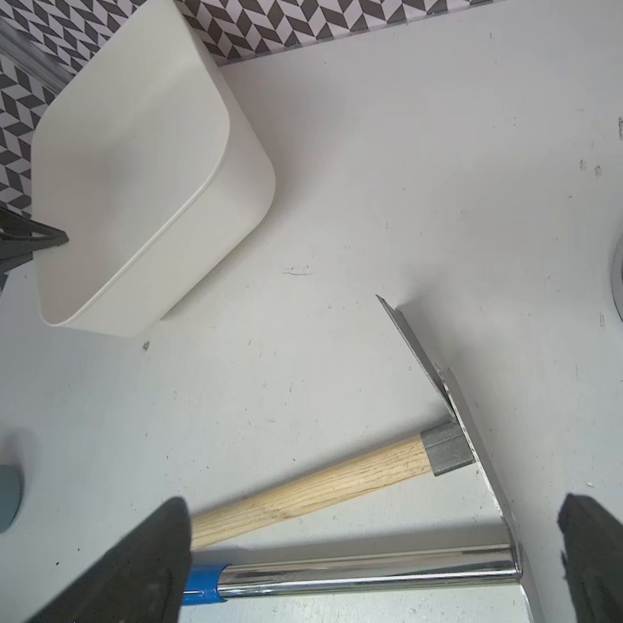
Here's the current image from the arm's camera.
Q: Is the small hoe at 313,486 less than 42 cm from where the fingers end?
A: Yes.
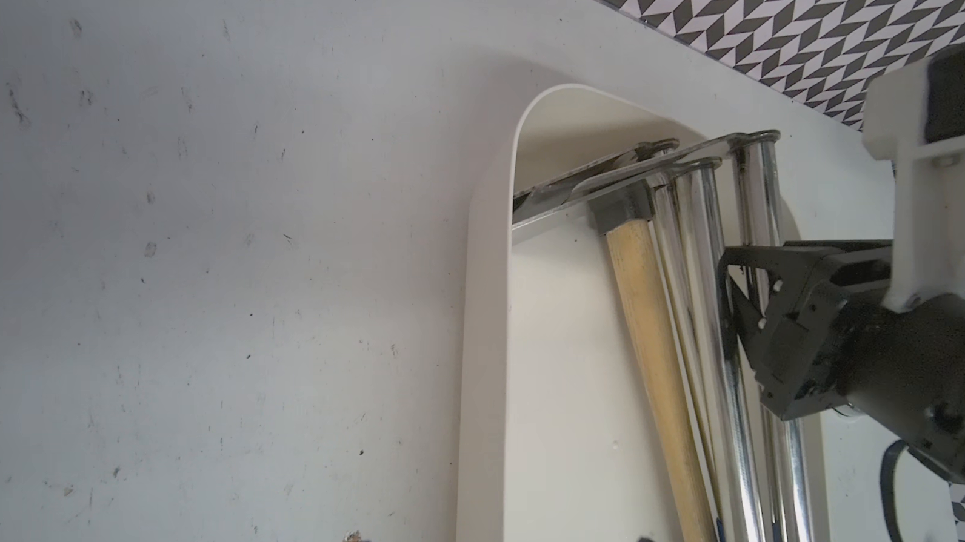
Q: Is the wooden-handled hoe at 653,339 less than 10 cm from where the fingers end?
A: No.
